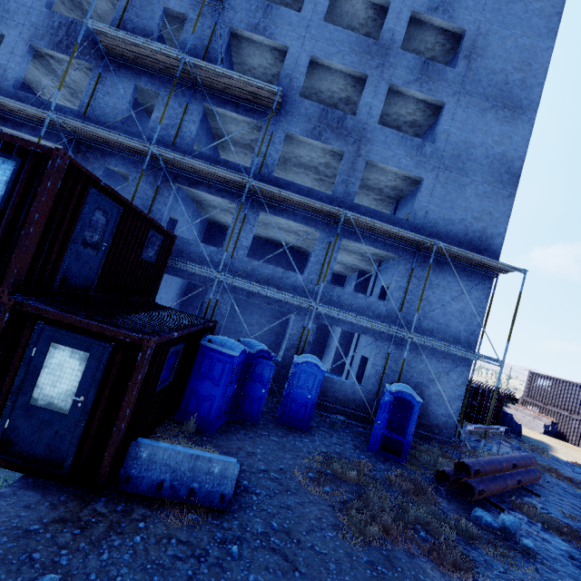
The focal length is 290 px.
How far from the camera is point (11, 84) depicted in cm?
1282

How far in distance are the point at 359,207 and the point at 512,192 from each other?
7.63 m

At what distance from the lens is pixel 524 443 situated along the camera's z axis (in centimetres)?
1947

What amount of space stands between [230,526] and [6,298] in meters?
5.29

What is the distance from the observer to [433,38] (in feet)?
51.8

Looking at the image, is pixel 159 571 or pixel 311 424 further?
pixel 311 424

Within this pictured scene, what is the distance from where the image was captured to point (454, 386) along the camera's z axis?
528 inches

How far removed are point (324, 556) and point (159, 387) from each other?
4.30 m

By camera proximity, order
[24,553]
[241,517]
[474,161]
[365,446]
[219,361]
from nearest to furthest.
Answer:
[24,553] < [241,517] < [219,361] < [365,446] < [474,161]

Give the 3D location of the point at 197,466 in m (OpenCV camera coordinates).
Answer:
(-1.70, 3.21, 5.30)

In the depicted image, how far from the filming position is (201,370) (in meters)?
8.06

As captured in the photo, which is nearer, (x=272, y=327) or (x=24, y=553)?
(x=24, y=553)

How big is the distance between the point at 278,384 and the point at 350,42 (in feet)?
54.3

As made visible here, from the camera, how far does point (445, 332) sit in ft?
44.4

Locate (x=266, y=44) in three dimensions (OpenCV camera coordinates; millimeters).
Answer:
(-1162, -11905, 14031)

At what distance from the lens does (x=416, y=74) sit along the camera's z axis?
46.4ft

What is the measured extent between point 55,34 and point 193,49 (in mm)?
6104

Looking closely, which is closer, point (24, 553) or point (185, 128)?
point (24, 553)

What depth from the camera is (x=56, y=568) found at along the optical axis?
136 inches

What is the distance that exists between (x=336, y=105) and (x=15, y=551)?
67.5 feet

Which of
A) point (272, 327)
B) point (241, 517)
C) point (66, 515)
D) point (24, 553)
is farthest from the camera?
point (272, 327)

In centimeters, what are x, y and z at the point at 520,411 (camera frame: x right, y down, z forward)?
(2046, 1078, 2583)

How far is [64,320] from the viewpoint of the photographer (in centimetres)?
484
